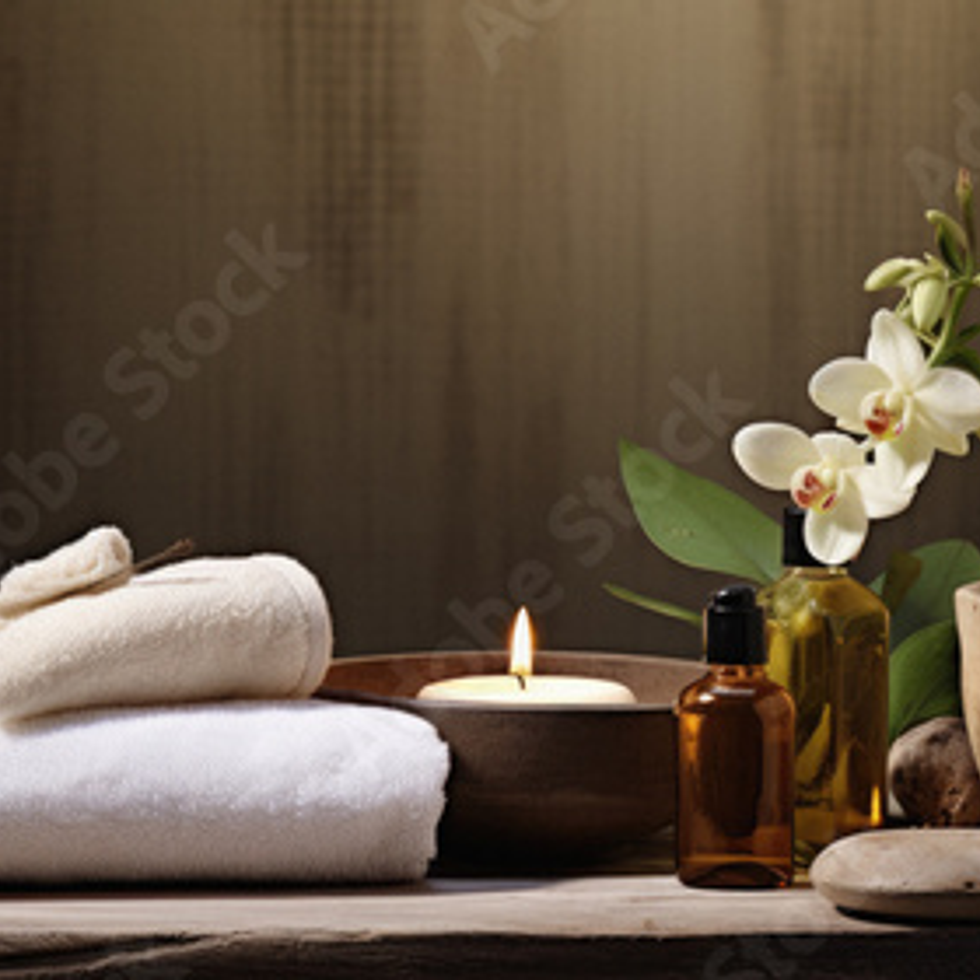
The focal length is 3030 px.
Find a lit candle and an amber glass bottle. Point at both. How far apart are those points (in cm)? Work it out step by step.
Lit candle: at (526, 680), depth ≈ 132.6 cm
Amber glass bottle: at (831, 691), depth ≈ 129.9 cm
Difference across the image ≈ 13.1 cm
Depth difference = 132.6 − 129.9 = 2.7 cm
Distance = √(difference across the image² + depth difference²) = √(13.1² + 2.7²) = 13.4 cm
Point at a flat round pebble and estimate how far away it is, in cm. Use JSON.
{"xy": [960, 873], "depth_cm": 117.3}
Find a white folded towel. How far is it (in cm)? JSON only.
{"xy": [110, 796], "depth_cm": 121.7}
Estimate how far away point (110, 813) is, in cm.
121.8
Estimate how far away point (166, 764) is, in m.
1.222
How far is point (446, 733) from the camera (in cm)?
126.4
